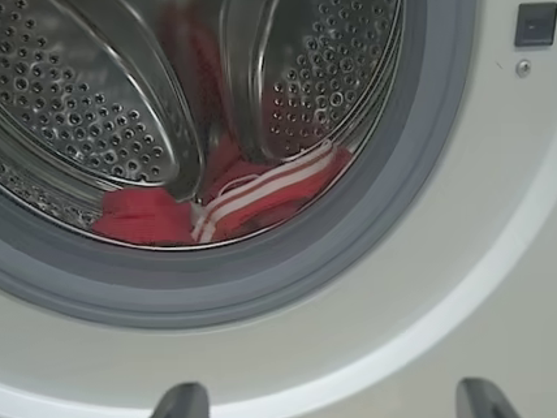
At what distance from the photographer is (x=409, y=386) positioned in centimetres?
39.3

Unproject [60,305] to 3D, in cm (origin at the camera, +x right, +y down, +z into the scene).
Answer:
(-12.3, 5.6, 36.4)

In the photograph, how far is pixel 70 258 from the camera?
371 mm

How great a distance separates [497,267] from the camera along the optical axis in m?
0.370

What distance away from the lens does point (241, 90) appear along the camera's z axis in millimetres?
649

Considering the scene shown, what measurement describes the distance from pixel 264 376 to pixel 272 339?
0.093 ft

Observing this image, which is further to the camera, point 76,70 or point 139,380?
point 76,70

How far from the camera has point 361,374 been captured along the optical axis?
392 mm

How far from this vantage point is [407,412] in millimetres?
404

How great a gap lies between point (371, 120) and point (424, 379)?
0.165 metres

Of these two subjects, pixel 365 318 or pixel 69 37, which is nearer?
pixel 365 318

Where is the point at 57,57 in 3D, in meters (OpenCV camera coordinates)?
(-0.207, -0.138, 0.650)

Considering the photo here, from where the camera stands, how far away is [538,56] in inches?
13.18

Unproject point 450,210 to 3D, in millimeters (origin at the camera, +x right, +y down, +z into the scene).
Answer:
(99, 2, 365)

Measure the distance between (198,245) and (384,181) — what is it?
0.124 m

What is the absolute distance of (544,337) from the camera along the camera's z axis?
391mm

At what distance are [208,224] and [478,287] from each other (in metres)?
0.180

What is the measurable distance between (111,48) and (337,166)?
338 millimetres

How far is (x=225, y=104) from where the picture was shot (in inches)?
25.93

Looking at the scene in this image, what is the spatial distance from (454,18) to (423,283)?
14.8cm

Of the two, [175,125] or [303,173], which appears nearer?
[303,173]
